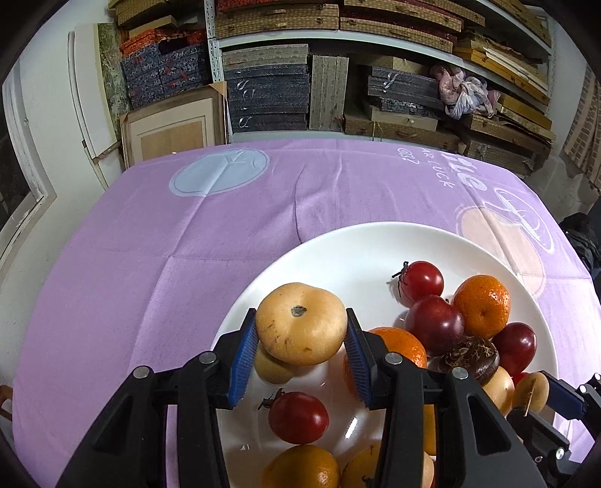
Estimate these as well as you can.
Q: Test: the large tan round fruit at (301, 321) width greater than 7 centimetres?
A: no
